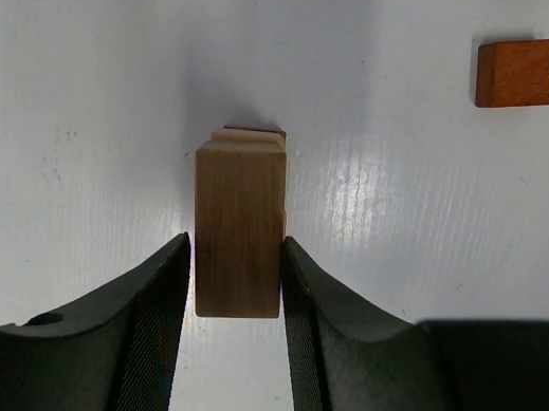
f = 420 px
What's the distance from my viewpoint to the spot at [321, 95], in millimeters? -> 202 millimeters.
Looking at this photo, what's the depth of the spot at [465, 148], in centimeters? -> 21.5 centimeters.
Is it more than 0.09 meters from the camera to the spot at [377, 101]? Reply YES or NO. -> YES.
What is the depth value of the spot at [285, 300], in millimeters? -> 131 millimeters.
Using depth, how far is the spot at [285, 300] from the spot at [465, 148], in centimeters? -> 13.9 centimeters.
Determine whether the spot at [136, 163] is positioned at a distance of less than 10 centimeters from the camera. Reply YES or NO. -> NO.
